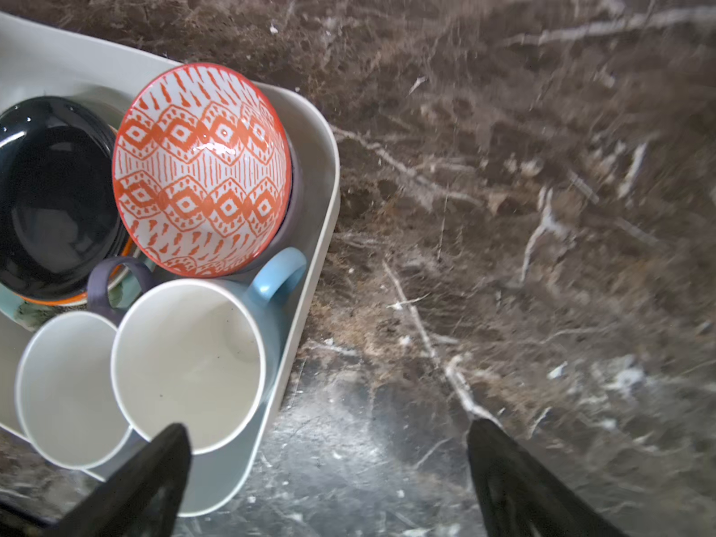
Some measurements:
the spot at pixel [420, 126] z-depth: 10.0 inches
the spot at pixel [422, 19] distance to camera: 10.1 inches
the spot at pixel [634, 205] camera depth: 9.6 inches
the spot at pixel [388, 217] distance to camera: 9.9 inches
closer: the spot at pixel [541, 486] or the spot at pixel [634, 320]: the spot at pixel [541, 486]
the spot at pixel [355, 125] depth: 10.0 inches
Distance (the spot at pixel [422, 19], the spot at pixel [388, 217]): 6.2 inches
